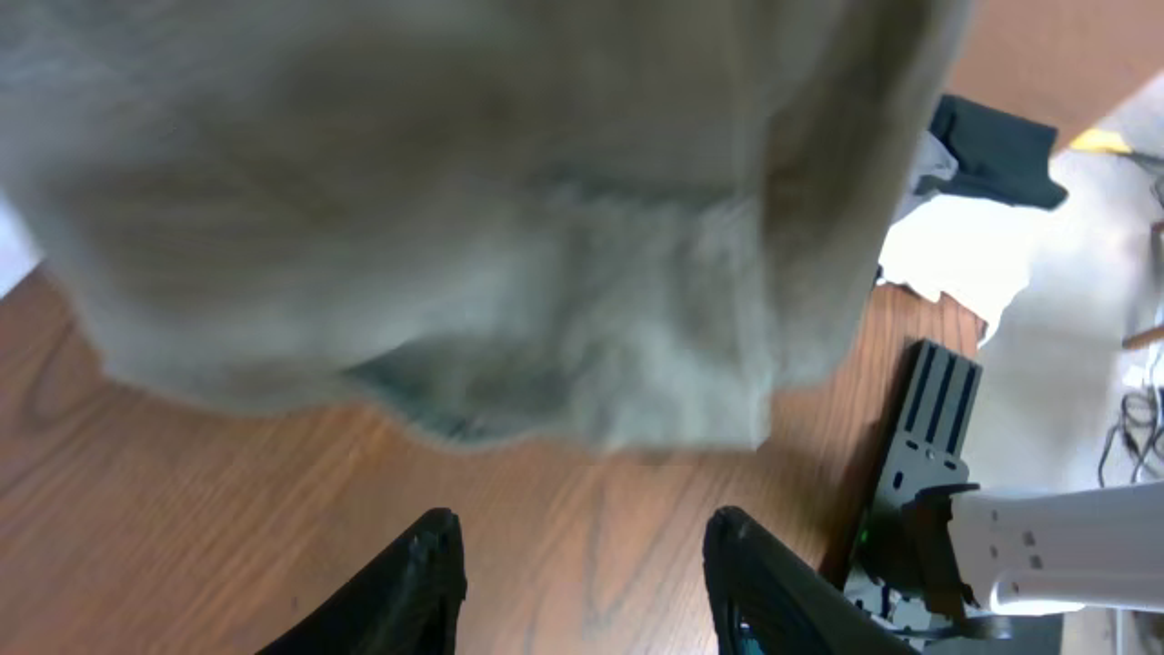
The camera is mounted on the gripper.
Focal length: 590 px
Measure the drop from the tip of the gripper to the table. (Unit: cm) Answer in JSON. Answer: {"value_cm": 40.3}
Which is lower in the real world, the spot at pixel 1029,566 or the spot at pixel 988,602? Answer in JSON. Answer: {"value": "spot at pixel 988,602"}
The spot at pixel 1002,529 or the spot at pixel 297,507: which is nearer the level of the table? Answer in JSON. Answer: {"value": "spot at pixel 297,507"}
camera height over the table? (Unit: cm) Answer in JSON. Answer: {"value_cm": 50.4}
